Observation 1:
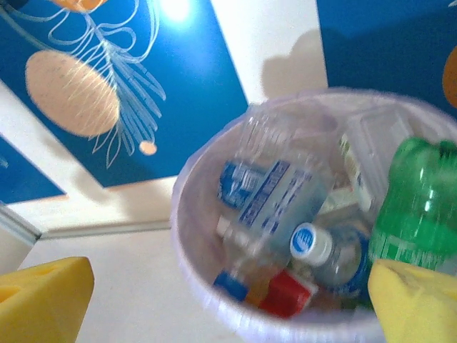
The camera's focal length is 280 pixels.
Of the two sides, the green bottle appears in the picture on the right.
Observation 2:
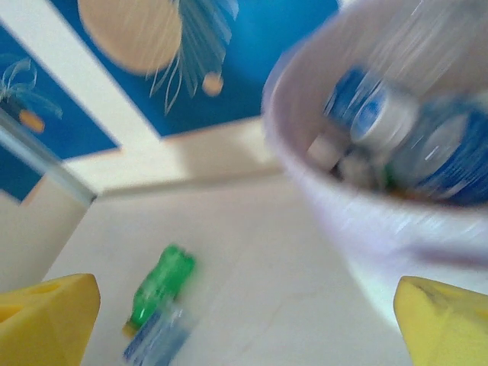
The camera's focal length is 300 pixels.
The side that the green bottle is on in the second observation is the left.
